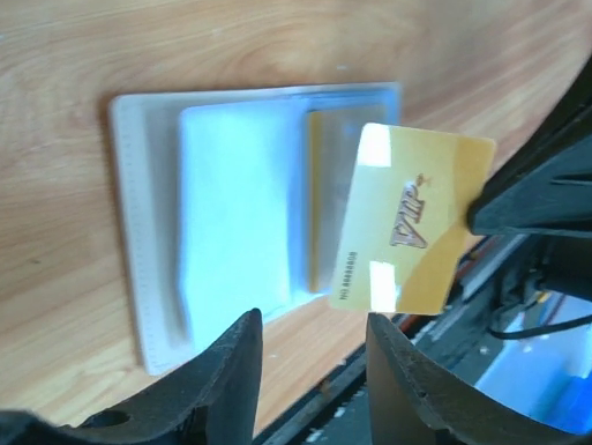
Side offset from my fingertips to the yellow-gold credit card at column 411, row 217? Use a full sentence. For the fingers to line up with the yellow-gold credit card at column 411, row 217, the hand should shift 3.9cm right.
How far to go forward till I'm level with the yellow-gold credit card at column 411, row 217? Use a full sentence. Projected onto the approach axis, the distance from the fingertips to the yellow-gold credit card at column 411, row 217 comes to 6.3cm.
